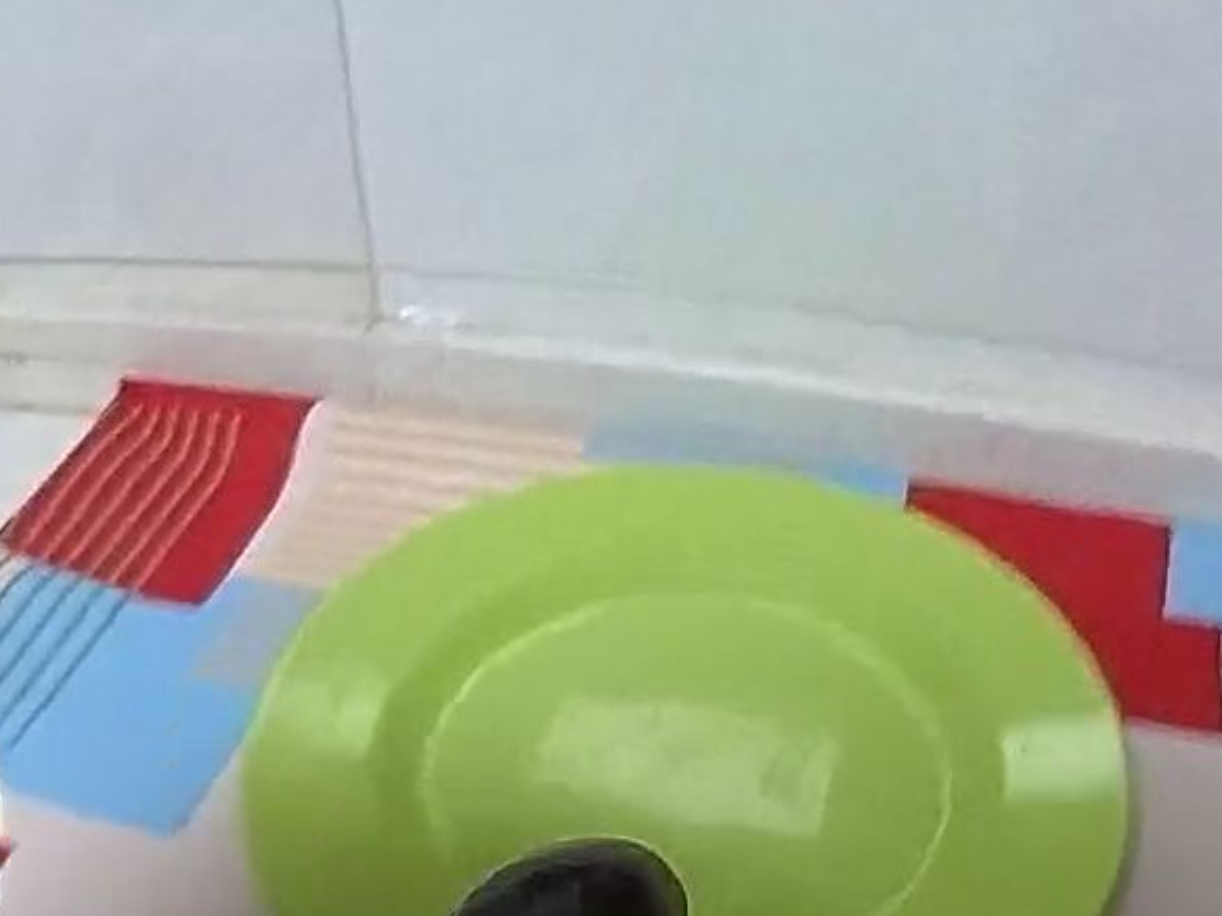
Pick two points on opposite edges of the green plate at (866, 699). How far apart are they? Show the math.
True size ~ 22.1 cm
Edges: (270, 677), (1132, 832)
Size in the image = sqrt((1132 - 270)**2 + (832 - 677)**2) = 876 px
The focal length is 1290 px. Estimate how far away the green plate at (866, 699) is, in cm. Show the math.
Depth = focal length * true size / size in the image = 1290 * 22.1 / 876 = 32.5 cm
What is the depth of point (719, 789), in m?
0.32
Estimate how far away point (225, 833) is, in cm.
32.0
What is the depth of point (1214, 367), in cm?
35.6
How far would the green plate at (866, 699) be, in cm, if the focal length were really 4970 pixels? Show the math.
Depth = focal length * true size / size in the image = 4970 * 22.1 / 876 = 125.4 cm
